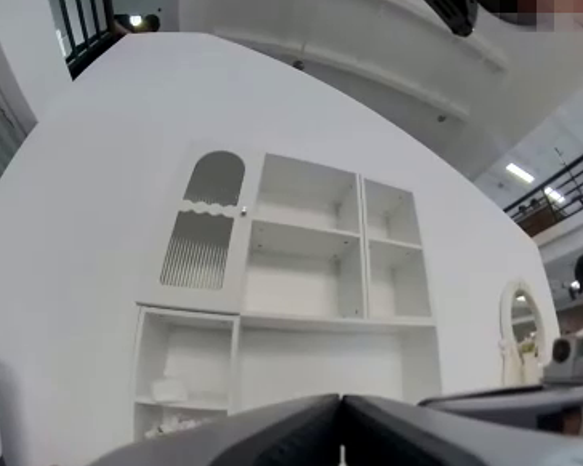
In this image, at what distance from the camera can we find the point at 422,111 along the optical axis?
4.595 metres

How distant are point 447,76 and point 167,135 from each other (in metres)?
5.463

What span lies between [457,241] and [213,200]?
1.395 m

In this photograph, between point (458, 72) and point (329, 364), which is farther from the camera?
point (458, 72)

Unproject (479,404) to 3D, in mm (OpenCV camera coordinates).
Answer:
(89, 81, 75)

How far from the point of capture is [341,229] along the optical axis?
108.6 cm

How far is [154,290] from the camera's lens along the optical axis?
647mm

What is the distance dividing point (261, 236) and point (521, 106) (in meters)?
6.260

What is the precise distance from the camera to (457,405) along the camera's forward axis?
0.267ft

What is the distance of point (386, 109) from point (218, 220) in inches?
194.84

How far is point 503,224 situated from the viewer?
1.565 m

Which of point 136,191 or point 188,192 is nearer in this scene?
point 188,192

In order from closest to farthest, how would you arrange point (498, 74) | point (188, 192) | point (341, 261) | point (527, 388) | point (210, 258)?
point (527, 388), point (210, 258), point (188, 192), point (341, 261), point (498, 74)

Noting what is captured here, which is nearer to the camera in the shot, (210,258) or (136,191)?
(210,258)

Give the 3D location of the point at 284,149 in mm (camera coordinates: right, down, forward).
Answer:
(-46, -463, 1347)

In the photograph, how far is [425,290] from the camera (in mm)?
836

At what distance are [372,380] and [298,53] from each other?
5.212 metres

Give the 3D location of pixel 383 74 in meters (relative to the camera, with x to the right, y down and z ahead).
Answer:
(1.730, -3.307, 4.373)

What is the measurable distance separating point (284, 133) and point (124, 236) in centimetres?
99.1

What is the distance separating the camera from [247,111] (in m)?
1.469

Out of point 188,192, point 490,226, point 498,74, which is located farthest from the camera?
point 498,74

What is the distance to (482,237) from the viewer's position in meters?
1.400

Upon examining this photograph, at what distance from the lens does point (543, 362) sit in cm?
93.0
